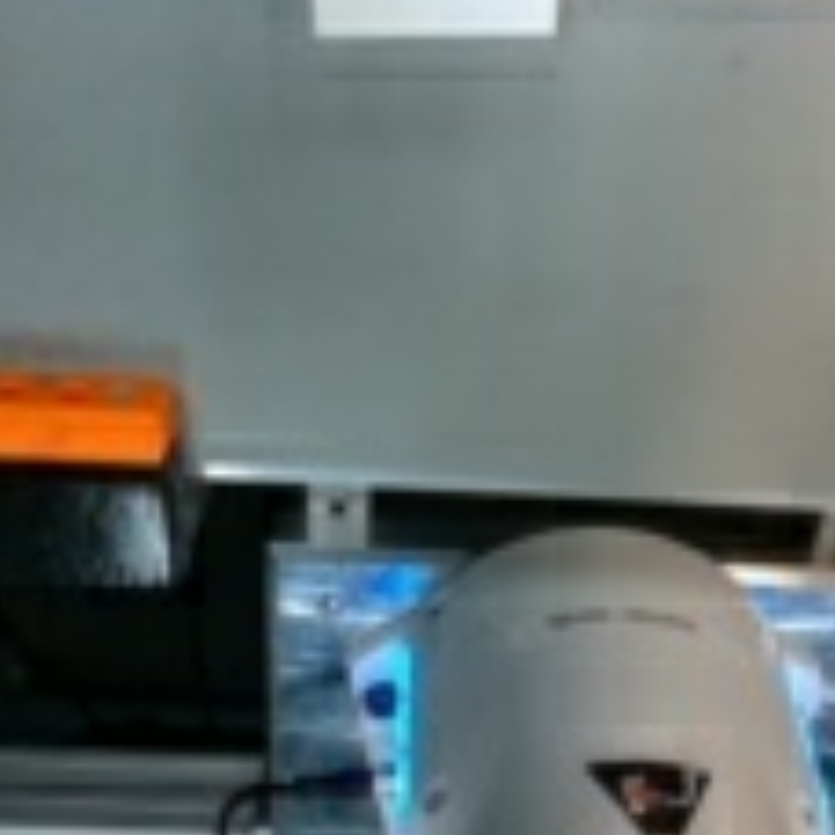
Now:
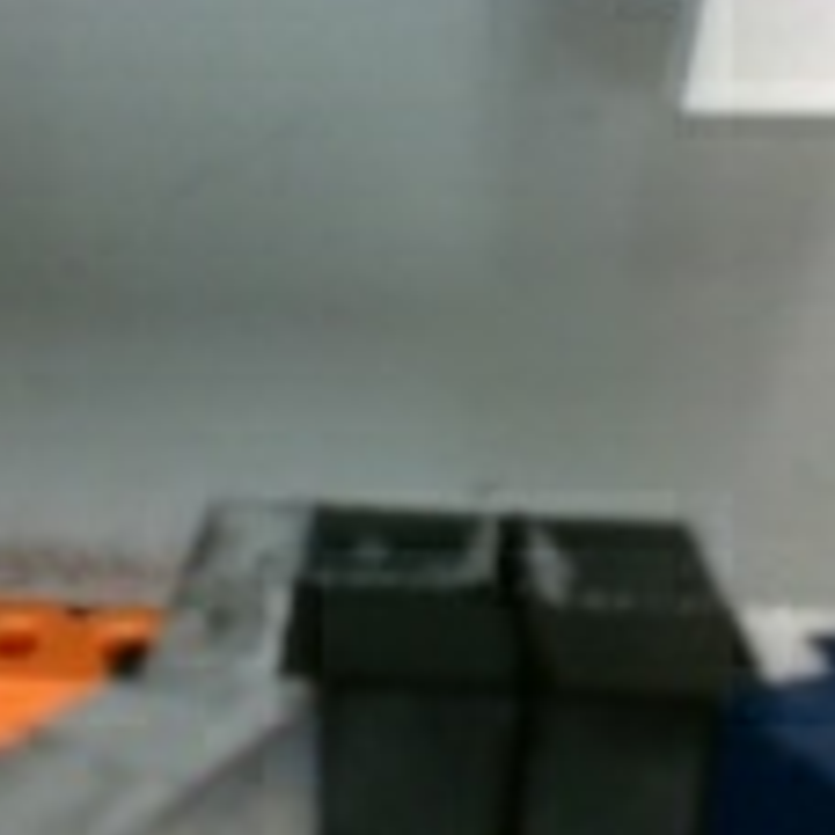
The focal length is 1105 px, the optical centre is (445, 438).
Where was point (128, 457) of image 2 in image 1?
[70, 274]
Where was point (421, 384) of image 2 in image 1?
[240, 221]
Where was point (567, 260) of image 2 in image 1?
[316, 139]
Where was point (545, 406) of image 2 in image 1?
[317, 233]
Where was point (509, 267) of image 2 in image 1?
[282, 145]
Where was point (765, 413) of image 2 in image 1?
[450, 234]
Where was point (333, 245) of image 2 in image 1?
[178, 134]
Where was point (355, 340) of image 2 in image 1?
[198, 193]
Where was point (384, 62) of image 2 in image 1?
[195, 24]
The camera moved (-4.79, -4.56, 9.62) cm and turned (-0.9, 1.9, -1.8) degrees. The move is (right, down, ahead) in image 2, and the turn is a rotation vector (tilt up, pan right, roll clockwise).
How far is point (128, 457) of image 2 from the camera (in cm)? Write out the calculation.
In image 1: (70, 274)
Lens distortion: small
Corrected for the turn = (70, 274) rotated by (0.9, -1.9, 1.8) degrees = (33, 242)
Disparity in y = 242 - 457 = -215 px
Pixels from centre = 242 - 438 = -196 px
Depth = (focal length × move down - pixels from centre × move ahead) / disparity = (1105 × (-4.56) - (-196) × 9.62) / (-215) = (-5038.8 - (-1885.52)) / (-215) = -3153.28 / (-215) = 14.7 cm
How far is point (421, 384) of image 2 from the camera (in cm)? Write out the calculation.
In image 1: (240, 221)
Lens distortion: small
Corrected for the turn = (240, 221) rotated by (0.9, -1.9, 1.8) degrees = (208, 194)
Disparity in x = 208 - 421 = -213 px
Pixels from centre = 208 - 445 = -237 px
Depth = (focal length × move right - pixels from centre × move ahead) / disparity = (1105 × (-4.79) - (-237) × 9.62) / (-213) = (-5292.95 - (-2279.94)) / (-213) = -3013.01 / (-213) = 14.1 cm
